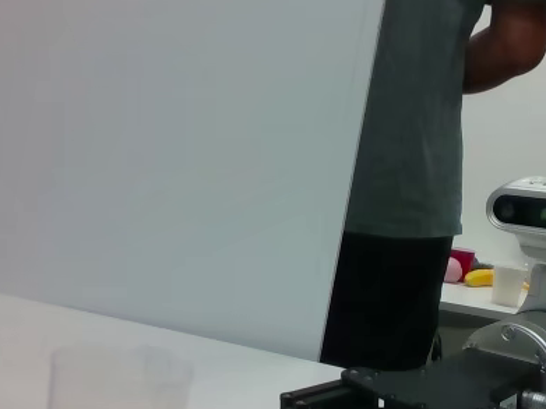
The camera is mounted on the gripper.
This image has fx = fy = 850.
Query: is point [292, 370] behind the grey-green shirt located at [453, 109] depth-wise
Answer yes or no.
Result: no
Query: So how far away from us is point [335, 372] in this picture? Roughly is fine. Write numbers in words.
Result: seven hundred seventy-nine millimetres
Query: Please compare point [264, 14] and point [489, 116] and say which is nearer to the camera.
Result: point [264, 14]
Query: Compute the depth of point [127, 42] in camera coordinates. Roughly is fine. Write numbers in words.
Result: eight hundred twenty-nine millimetres
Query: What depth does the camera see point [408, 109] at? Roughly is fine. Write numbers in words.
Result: nine hundred twelve millimetres
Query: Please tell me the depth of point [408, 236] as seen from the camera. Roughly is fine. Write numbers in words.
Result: nine hundred thirty-five millimetres
